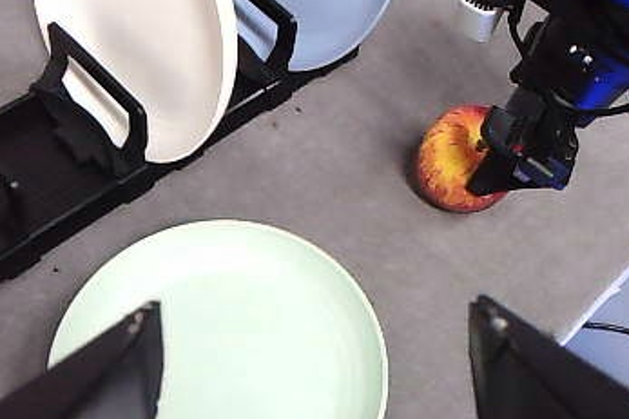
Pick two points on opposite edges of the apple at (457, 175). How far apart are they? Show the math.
Actual size ~ 7.1 cm
Edges: (445, 112), (465, 212)
Size in pixels = sqrt((465 - 445)**2 + (212 - 112)**2) = 102 px
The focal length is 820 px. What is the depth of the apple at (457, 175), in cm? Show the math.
Distance = focal length * actual size / size in pixels = 820 * 7.1 / 102 = 57.1 cm
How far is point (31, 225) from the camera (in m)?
0.541
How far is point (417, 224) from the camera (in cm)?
59.4
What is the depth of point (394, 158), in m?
0.626
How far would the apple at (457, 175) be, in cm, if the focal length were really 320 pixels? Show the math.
Distance = focal length * actual size / size in pixels = 320 * 7.1 / 102 = 22.3 cm
